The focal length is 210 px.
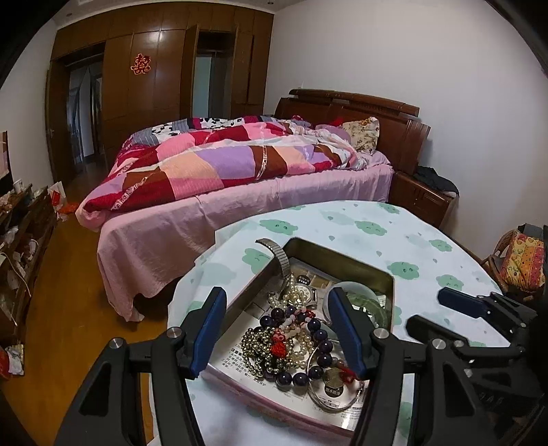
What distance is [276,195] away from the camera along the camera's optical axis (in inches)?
36.62

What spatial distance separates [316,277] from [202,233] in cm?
61.2

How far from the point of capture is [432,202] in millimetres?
1249

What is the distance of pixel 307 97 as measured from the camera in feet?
7.401

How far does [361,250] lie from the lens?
13.51 inches

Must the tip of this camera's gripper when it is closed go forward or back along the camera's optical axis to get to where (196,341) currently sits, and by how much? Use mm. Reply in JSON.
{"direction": "back", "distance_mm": 59}

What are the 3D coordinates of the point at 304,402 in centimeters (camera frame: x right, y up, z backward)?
(2.5, -14.7, -14.3)

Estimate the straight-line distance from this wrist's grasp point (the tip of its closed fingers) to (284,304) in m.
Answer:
0.109

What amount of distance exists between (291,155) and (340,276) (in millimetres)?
938

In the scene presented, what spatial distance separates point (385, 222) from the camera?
42.5 cm

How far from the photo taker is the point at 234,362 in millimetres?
167

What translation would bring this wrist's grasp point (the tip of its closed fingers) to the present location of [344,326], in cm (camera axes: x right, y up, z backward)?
(3.1, -0.6, 4.4)

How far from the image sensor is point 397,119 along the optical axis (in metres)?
1.427

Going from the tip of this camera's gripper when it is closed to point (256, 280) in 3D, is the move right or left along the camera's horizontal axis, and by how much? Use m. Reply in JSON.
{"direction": "left", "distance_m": 0.020}

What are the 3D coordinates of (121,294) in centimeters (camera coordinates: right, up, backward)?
(-61.7, -22.9, -65.0)

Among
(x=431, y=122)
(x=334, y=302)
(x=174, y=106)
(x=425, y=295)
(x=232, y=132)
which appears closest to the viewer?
(x=334, y=302)

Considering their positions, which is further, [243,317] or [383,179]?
[383,179]

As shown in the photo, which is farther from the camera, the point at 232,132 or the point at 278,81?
the point at 278,81

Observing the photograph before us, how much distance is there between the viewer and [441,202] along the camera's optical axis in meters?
1.178

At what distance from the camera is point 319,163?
116.6 centimetres

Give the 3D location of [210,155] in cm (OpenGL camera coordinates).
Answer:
(-28.0, 34.5, -82.5)

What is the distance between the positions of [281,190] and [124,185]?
677mm

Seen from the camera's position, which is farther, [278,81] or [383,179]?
[278,81]

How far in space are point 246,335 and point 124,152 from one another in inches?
61.80

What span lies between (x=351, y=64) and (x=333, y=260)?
8.333 feet

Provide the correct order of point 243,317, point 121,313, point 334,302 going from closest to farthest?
point 334,302
point 243,317
point 121,313

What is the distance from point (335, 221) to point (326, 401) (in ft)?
1.065
